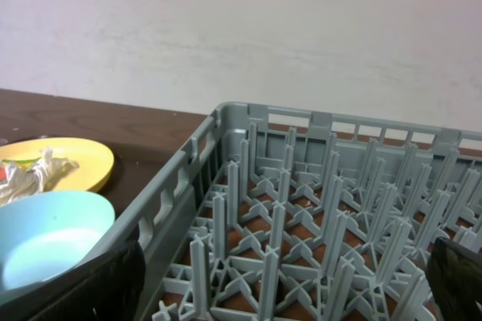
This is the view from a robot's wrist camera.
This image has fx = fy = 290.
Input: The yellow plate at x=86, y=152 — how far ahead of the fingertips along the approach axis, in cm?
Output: 31.7 centimeters
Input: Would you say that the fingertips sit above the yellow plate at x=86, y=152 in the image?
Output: no
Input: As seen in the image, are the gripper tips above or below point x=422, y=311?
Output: above
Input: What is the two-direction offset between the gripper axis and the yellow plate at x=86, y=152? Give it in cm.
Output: 29.1 centimeters left and 9.6 centimeters down
